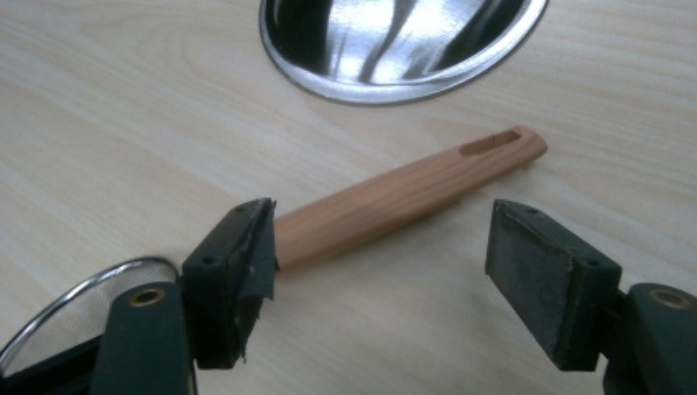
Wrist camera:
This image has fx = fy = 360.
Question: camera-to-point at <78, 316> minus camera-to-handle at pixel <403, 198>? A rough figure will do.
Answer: 33mm.

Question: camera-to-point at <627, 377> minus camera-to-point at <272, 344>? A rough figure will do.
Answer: -77mm.

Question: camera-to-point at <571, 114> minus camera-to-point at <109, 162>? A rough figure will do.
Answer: -50mm.

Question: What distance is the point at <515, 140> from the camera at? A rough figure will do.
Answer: 134mm.

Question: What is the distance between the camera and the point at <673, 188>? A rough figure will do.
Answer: 122mm.

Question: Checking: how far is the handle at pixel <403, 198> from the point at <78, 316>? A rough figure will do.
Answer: 158mm.

